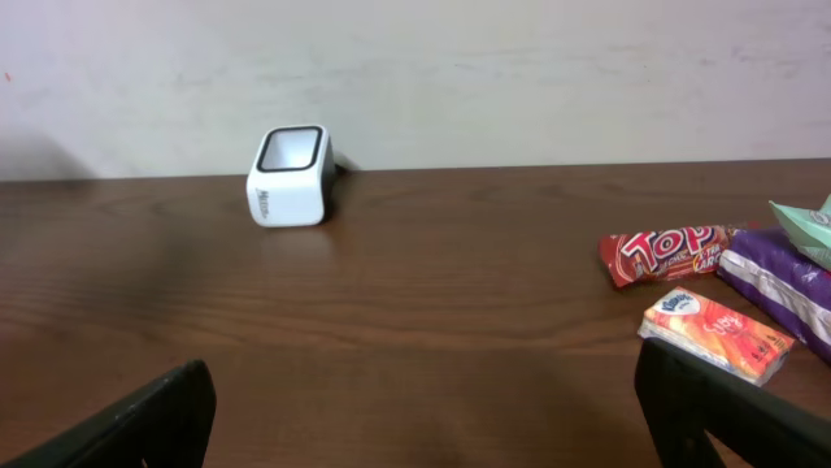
Horizontally, the small orange packet seen at (740, 345) is offset from the gripper to the right.
Right now, the snack packet seen at (653, 255) is 32 centimeters from the gripper tips.
To center on the mint-green packet seen at (806, 222), the arm must translate right.
